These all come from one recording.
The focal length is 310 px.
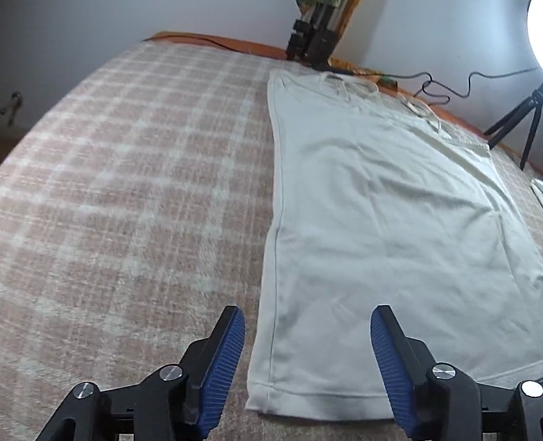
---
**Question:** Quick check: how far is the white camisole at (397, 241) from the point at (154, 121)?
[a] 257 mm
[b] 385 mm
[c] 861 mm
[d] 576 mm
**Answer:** a

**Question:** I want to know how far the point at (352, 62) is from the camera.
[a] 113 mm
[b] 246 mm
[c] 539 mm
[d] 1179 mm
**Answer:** c

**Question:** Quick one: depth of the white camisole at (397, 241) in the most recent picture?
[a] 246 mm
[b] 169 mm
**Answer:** a

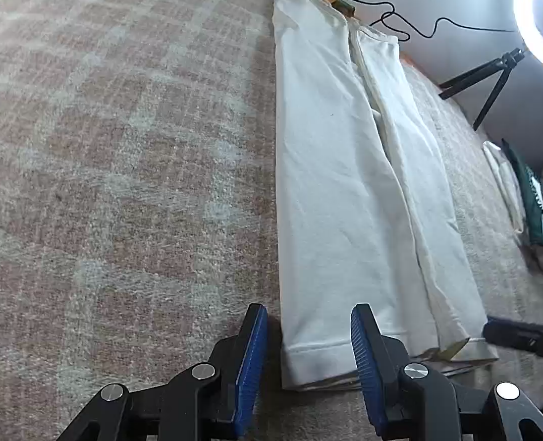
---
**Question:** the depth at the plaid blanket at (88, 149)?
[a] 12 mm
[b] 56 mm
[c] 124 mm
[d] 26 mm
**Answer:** c

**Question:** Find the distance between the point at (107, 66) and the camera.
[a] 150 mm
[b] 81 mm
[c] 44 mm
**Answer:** a

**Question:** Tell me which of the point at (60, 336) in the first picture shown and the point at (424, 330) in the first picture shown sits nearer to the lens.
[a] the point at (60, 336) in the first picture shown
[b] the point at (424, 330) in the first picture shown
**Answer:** a

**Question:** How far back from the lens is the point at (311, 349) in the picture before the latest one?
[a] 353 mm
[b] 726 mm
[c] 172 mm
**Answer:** c

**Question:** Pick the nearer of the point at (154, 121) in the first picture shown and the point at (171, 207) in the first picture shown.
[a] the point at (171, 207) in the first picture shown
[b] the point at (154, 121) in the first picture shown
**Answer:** a

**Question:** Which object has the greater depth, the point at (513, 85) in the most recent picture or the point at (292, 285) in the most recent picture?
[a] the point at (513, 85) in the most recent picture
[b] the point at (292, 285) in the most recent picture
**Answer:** a

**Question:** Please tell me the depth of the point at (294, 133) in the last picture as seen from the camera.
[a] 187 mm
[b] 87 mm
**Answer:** a

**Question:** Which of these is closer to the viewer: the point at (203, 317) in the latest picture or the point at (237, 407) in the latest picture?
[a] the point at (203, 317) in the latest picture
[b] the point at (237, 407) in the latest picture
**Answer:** b

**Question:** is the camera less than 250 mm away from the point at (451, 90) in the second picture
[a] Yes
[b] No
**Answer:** b

